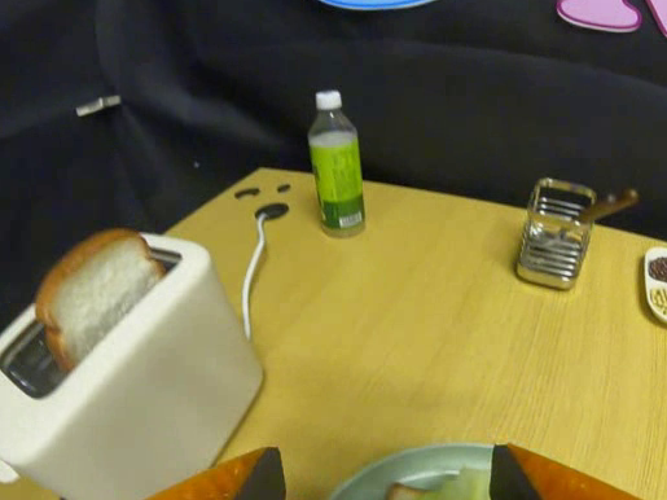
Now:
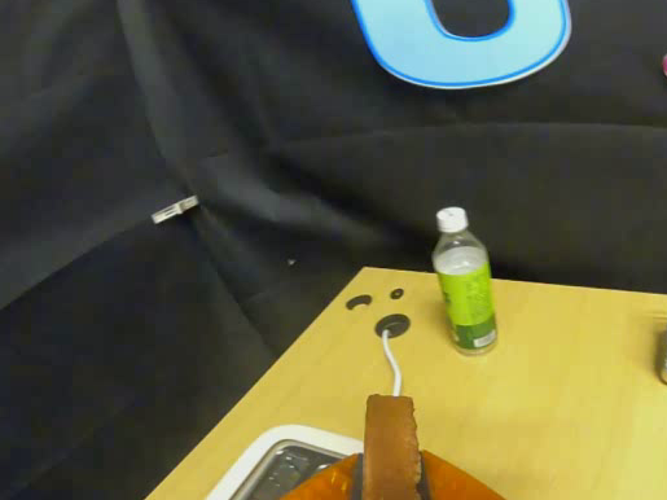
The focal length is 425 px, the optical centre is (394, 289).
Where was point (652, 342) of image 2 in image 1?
[513, 244]
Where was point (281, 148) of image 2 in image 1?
[203, 57]
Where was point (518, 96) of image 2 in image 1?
[417, 21]
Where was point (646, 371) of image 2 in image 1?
[503, 266]
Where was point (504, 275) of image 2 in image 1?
[383, 179]
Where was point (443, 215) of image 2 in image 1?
[321, 96]
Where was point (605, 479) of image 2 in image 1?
[440, 351]
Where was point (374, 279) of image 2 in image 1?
[267, 177]
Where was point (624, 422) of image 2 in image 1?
[469, 304]
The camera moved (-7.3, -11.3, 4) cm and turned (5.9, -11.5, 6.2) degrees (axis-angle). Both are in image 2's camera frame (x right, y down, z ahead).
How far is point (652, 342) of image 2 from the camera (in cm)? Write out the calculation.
Same point in image 1: (513, 244)
Lens distortion: too large to triangulate
Depth by eye ≈ 47.5 cm
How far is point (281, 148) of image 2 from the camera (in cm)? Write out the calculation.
Same point in image 1: (203, 57)
Lens distortion: too large to triangulate
Depth by eye ≈ 73.8 cm
